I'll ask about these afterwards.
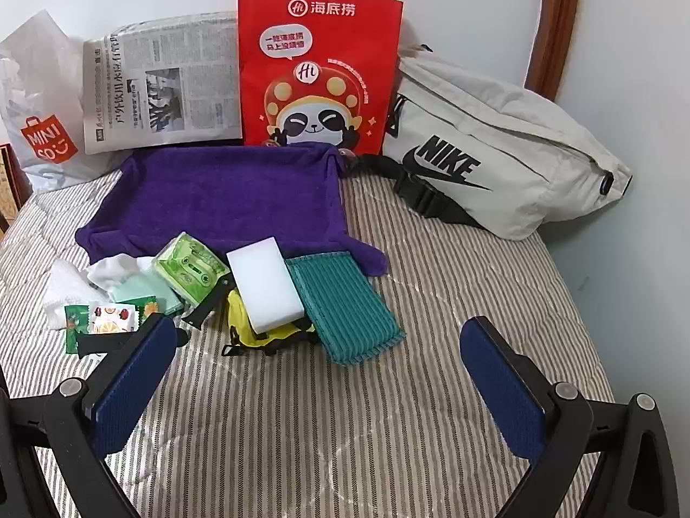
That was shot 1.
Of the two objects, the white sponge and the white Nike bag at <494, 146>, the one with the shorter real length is the white sponge.
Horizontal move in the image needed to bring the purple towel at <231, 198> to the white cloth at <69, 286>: left.
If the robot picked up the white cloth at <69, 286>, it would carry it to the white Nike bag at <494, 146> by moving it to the right in the frame.
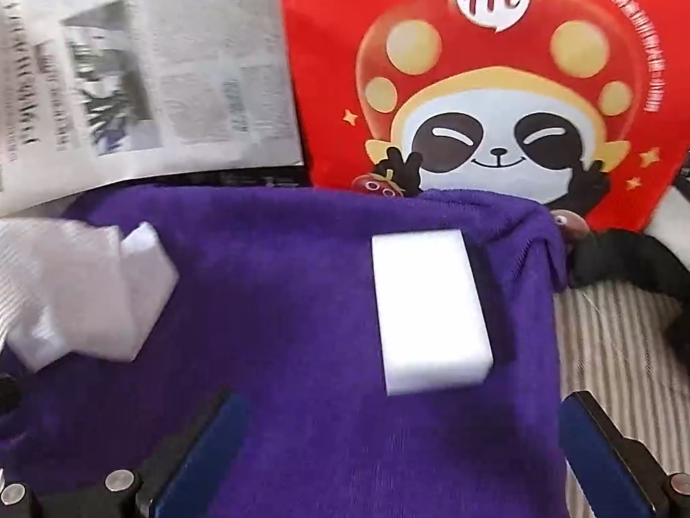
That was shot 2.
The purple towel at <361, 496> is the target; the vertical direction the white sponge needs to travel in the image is down.
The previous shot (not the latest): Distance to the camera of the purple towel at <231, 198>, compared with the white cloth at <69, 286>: farther.
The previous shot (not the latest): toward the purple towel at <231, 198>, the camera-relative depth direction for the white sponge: farther
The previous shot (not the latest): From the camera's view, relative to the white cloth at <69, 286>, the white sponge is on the right.
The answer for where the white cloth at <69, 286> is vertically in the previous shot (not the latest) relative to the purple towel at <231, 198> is down.
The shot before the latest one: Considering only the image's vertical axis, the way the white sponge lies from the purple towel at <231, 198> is down.
